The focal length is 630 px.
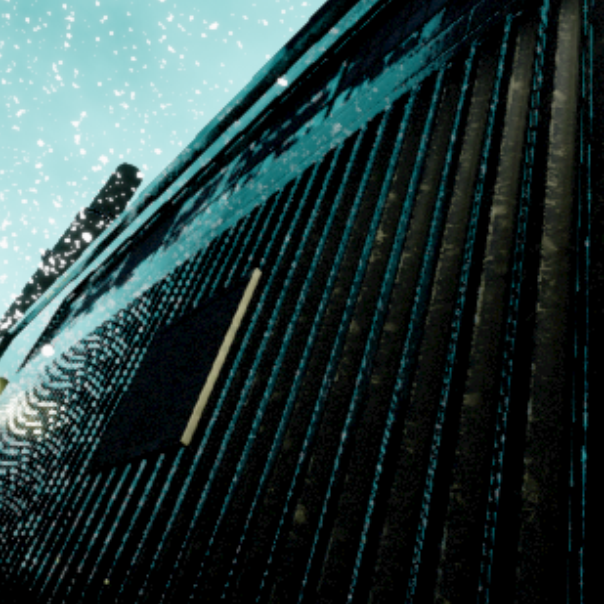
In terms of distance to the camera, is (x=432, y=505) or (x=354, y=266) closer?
(x=432, y=505)

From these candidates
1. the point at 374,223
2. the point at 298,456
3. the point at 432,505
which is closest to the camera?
the point at 432,505

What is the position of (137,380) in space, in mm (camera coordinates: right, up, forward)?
(-954, -454, 3495)

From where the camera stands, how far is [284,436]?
202 cm

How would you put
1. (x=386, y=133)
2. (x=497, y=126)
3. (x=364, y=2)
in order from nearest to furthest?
(x=497, y=126) → (x=386, y=133) → (x=364, y=2)

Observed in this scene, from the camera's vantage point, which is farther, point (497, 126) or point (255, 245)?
point (255, 245)

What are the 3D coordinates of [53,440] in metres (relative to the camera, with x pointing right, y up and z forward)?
(-1.79, -1.01, 4.27)

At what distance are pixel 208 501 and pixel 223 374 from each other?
2.25 ft

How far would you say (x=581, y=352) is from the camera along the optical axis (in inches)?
54.6

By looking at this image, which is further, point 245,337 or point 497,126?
point 245,337

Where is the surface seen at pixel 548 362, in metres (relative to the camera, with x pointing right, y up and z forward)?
(0.51, -0.13, 1.43)

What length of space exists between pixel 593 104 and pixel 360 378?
3.28 feet

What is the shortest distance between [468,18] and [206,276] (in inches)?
76.1

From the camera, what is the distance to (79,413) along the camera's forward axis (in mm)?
4187

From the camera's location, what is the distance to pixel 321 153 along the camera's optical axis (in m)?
3.58

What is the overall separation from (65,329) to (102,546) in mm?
6176

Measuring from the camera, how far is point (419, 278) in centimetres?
202

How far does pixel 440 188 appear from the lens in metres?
2.27

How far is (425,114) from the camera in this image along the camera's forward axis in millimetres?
2794

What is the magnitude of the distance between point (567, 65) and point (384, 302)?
94 centimetres

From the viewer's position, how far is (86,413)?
4029 mm

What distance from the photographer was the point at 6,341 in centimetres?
1175

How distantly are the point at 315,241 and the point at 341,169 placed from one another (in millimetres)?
527
